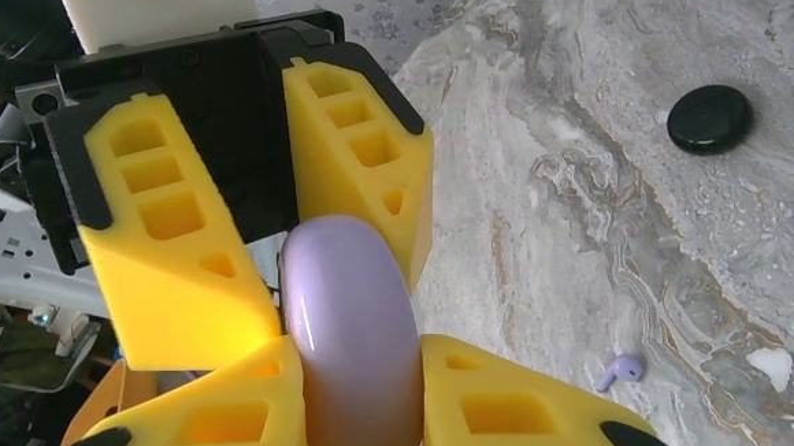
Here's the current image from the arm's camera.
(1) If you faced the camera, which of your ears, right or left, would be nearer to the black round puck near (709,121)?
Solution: Left.
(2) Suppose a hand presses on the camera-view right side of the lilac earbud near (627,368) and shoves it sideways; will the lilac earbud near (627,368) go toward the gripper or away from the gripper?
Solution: Toward the gripper.
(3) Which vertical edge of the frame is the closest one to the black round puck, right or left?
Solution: Right.
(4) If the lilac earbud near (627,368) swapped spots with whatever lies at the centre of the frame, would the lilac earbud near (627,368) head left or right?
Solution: Left.
